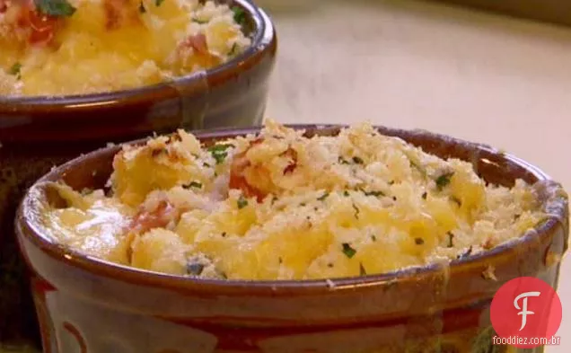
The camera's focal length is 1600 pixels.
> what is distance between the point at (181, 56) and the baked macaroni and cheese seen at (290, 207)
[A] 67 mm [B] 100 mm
[B]
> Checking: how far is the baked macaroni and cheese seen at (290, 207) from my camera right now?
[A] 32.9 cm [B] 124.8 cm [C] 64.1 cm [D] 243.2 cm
[A]
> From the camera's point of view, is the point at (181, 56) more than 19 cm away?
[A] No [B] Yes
[B]
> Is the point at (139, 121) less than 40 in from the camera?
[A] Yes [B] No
[A]
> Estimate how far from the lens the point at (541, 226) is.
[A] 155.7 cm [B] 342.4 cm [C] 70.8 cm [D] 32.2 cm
[D]
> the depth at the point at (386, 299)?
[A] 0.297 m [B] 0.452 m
[A]
